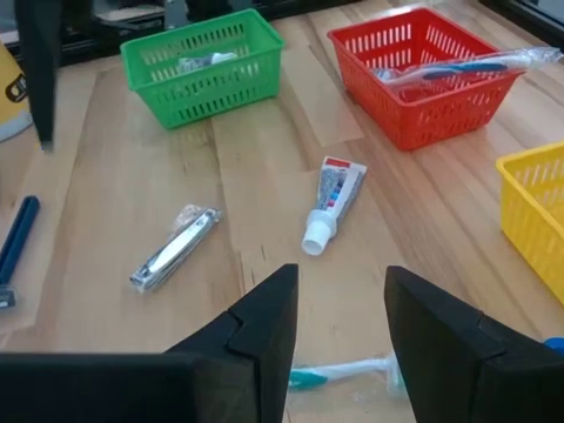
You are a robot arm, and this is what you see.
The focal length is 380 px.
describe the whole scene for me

a black gripper is reaching over a light wooden tabletop with a few toiletries spread across it. colorful plastic baskets sit around the back and right side, and some of them already hold wrapped items. it looks like a sorting setup.

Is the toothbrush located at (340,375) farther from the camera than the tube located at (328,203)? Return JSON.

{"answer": false}

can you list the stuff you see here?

there are green, red and yellow plastic baskets, a small tube, a shiny silver packet, a wrapped toothbrush, a dark blue razor-like item and black gripper fingers on a wooden surface.

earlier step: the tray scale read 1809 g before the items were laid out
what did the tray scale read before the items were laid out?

the tray scale read 1809 g.

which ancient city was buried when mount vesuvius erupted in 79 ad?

pompeii was buried by the eruption, along with nearby herculaneum.

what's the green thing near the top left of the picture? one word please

basket

